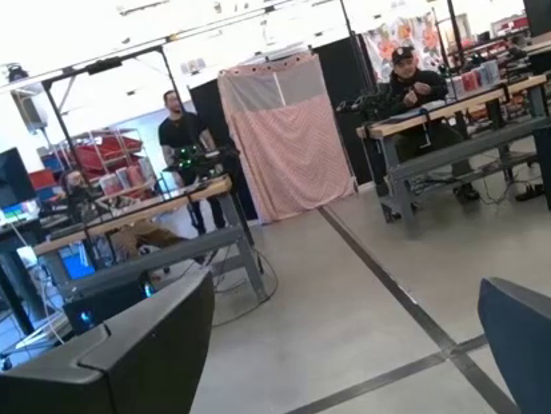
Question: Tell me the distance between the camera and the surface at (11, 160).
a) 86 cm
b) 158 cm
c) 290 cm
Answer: c)

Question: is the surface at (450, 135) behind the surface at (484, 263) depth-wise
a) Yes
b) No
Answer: a)

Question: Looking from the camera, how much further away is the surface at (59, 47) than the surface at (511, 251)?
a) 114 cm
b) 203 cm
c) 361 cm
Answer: b)

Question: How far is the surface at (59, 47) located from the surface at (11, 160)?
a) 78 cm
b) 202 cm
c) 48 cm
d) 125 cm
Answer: b)

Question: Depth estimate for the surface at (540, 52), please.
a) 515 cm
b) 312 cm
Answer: b)

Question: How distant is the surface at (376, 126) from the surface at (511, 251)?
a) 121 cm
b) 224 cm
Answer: a)

